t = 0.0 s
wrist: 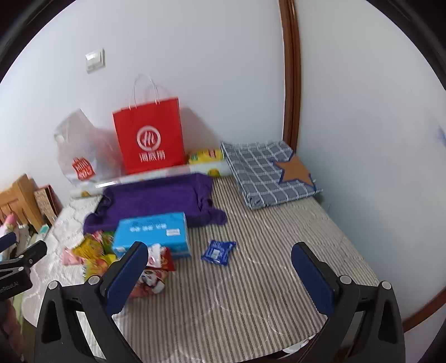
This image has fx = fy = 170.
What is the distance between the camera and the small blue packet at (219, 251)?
The range from the camera to the small blue packet at (219, 251) is 12.9 inches.
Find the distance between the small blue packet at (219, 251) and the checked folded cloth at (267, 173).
A straight line from the small blue packet at (219, 251) to the checked folded cloth at (267, 173) would be 12.4 inches long.
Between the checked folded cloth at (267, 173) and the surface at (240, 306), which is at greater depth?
Out of the checked folded cloth at (267, 173) and the surface at (240, 306), the one further from the camera is the checked folded cloth at (267, 173).
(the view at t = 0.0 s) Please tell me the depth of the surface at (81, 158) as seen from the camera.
Looking through the camera, the surface at (81, 158) is about 17.6 inches away.
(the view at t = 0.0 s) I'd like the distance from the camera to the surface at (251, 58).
The depth of the surface at (251, 58) is 20.4 inches.
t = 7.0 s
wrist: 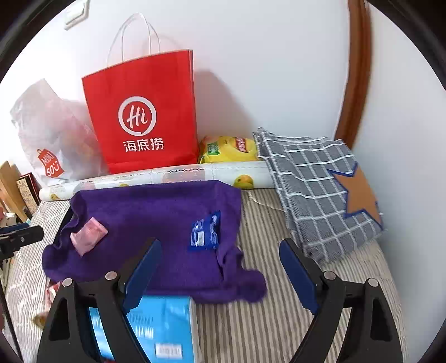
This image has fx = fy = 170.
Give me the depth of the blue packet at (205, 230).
The blue packet at (205, 230) has a depth from the camera of 9.9 inches.
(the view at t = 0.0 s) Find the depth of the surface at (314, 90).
The surface at (314, 90) sits 19.2 inches from the camera.
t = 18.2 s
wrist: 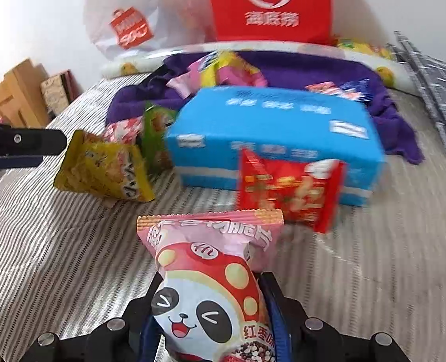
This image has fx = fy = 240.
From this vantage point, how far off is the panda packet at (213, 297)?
From the viewpoint of this photo, the panda packet at (213, 297) is 3.0 inches away.
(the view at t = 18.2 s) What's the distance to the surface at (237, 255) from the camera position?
Judging by eye, the surface at (237, 255) is 3.8 inches from the camera.
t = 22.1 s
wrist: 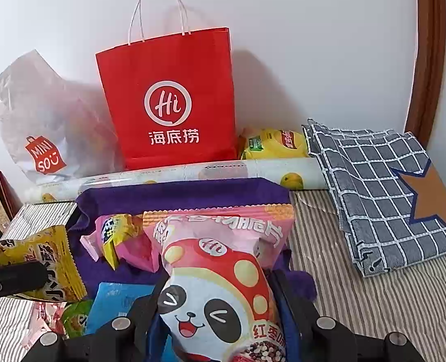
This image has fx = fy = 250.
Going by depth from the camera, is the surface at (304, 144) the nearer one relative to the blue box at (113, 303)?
no
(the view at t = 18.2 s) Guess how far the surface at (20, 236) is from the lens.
From where the picture was taken, the surface at (20, 236) is about 7.5 inches away.
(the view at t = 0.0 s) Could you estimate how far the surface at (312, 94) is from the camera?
Judging by eye, the surface at (312, 94) is 19.9 inches from the camera.
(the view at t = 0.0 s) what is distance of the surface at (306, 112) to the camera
The z-distance from the camera to the surface at (306, 112) is 22.6 inches.
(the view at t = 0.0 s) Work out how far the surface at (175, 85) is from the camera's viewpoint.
The distance from the camera to the surface at (175, 85) comes out to 21.0 inches.
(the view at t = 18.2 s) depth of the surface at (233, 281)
The estimated depth of the surface at (233, 281) from the camera is 3.3 inches.
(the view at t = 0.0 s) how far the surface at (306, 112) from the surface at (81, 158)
The 3D distance between the surface at (306, 112) and the surface at (81, 158) comes to 34.2 inches.
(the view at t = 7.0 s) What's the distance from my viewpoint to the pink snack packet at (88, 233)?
The picture puts the pink snack packet at (88, 233) at a depth of 9.2 inches.
